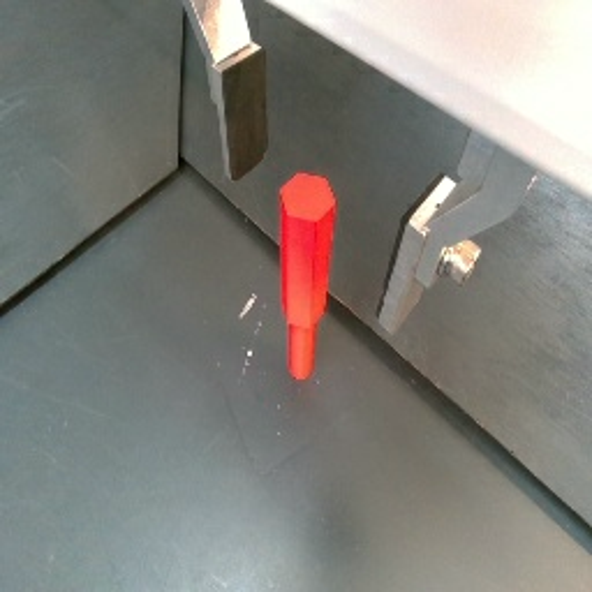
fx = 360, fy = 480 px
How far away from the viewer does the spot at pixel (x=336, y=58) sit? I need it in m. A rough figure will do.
about 0.23 meters

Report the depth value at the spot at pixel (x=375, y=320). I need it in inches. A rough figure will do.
about 9 inches

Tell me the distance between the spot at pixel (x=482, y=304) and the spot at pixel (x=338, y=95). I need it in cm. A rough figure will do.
about 13 centimeters

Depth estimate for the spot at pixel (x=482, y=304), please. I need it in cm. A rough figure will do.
about 19 centimeters

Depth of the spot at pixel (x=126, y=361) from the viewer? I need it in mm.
about 223 millimeters

